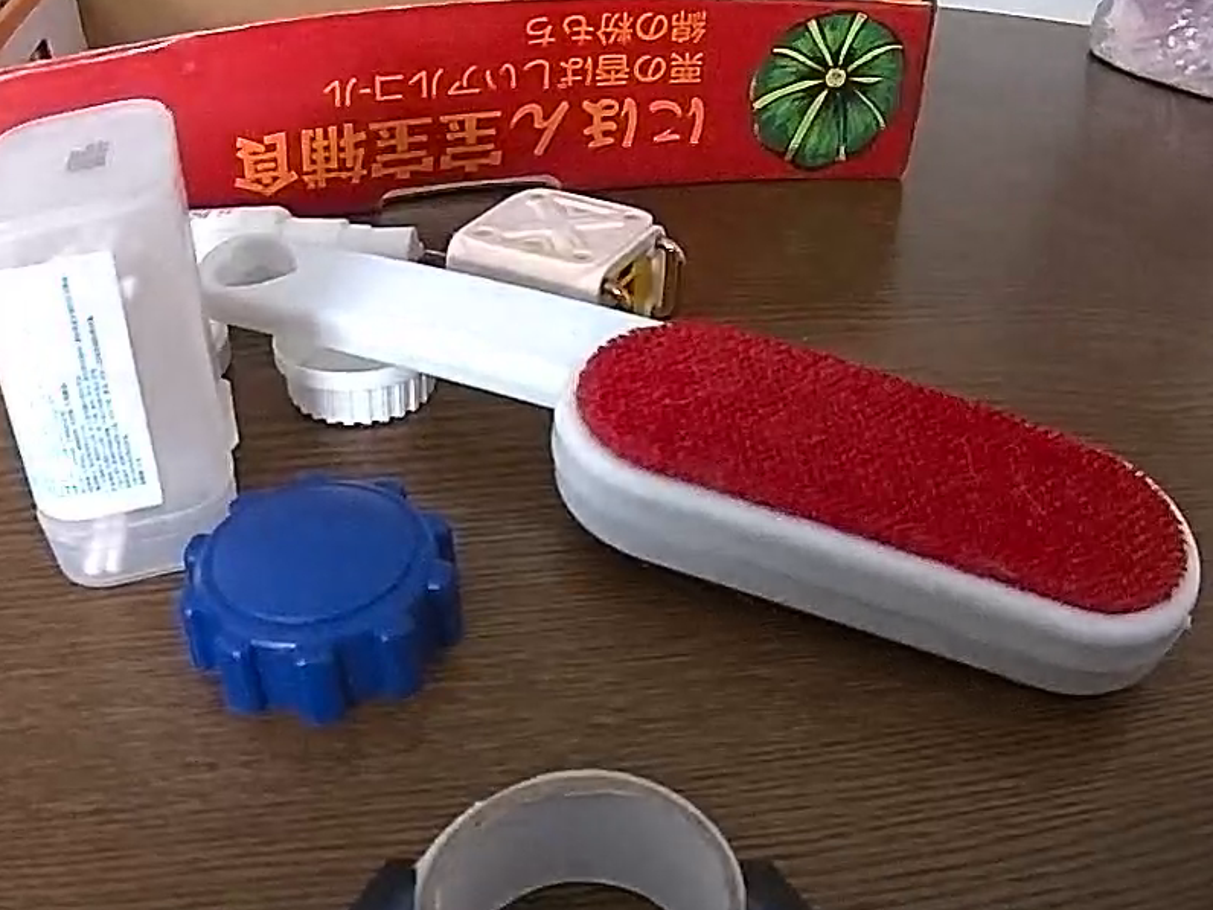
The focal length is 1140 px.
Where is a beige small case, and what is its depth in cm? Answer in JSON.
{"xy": [563, 247], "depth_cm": 26.7}
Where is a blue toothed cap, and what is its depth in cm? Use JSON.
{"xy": [319, 598], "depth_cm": 20.0}
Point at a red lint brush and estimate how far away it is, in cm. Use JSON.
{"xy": [867, 494], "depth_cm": 20.4}
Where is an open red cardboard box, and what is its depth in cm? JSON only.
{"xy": [438, 110], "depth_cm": 33.4}
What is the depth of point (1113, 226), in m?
0.382
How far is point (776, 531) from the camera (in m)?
0.203
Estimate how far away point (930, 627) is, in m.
0.202
